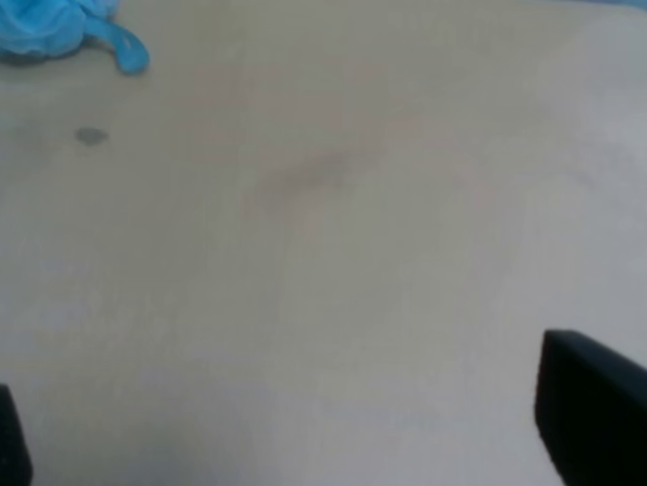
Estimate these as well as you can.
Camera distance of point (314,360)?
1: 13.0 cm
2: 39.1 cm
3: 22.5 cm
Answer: 2
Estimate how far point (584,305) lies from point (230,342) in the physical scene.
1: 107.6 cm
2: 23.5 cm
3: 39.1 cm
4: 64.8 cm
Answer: 2
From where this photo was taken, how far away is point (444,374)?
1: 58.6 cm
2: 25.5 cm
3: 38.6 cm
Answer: 3
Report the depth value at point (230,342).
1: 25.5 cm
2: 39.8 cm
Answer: 2
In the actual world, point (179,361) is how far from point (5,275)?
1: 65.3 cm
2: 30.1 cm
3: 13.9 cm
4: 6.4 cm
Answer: 3
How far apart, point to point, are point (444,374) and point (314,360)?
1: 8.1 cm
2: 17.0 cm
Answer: 1
